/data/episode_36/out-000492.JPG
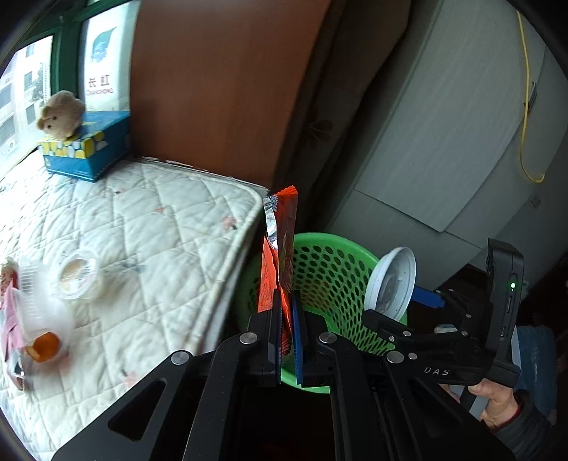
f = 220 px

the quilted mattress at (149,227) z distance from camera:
10 in
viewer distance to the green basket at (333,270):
17 in
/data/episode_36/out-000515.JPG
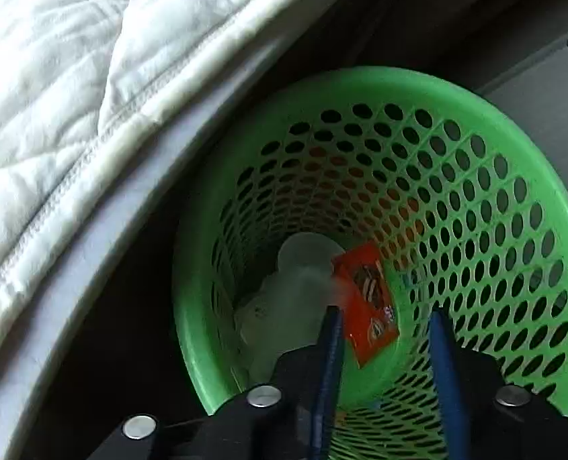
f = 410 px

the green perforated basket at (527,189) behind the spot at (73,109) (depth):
6 in
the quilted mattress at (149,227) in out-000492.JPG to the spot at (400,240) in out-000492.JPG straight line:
29 in
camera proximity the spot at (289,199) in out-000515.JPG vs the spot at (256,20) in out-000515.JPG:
The spot at (256,20) in out-000515.JPG
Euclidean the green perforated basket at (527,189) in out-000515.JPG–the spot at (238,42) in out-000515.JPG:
9 in
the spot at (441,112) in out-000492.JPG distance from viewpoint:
14 in
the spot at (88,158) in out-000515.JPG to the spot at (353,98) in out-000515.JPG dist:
7 in
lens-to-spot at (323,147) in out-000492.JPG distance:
24 in
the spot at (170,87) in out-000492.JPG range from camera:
10 in
